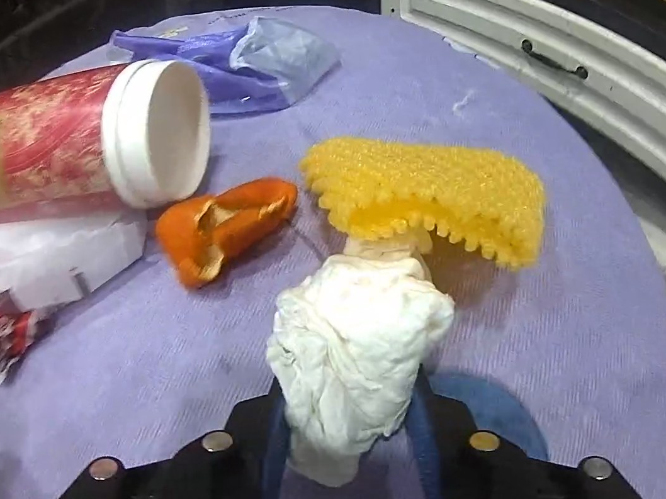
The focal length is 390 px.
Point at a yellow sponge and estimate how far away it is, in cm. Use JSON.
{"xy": [378, 189], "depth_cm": 12.0}
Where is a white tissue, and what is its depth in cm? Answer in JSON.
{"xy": [350, 340], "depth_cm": 10.1}
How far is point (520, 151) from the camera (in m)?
0.193
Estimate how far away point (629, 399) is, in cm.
11.4
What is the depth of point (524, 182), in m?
0.137
